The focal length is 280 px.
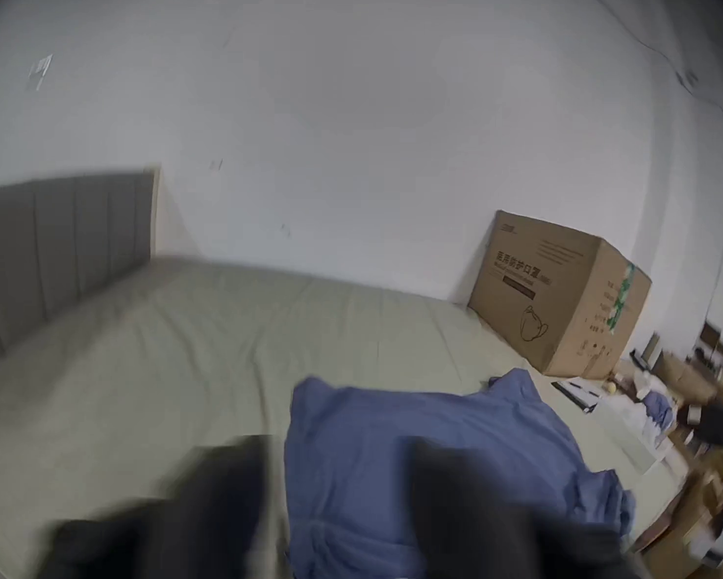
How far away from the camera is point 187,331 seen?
1.817ft

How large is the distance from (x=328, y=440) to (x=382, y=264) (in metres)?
0.966

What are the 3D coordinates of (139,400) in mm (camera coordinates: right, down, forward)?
(-361, 173, 331)

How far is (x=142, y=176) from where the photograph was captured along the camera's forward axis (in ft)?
2.558

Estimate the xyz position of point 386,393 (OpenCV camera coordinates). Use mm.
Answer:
(48, 190, 485)

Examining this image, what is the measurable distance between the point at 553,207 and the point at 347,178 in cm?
110.0

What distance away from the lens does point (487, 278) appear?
4.087ft

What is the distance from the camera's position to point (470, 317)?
1169mm

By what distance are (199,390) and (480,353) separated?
0.789m

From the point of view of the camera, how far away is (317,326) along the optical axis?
74.4cm

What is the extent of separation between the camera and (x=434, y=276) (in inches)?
50.74

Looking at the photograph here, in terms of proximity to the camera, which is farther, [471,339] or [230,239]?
[230,239]

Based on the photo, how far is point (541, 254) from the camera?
929 mm

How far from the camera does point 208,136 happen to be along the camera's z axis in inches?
36.23

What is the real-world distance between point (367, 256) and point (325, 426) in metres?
0.924

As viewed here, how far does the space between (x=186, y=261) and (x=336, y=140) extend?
0.791 m

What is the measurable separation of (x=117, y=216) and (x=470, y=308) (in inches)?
60.11

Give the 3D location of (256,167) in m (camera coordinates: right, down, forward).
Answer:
(-0.409, -0.502, 1.006)

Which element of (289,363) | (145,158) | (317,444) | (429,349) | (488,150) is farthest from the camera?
(488,150)

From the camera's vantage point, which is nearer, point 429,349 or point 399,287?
point 429,349

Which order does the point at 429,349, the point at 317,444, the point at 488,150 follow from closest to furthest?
the point at 317,444 < the point at 429,349 < the point at 488,150

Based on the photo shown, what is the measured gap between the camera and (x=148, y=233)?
0.909 metres

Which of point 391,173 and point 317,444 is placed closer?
point 317,444
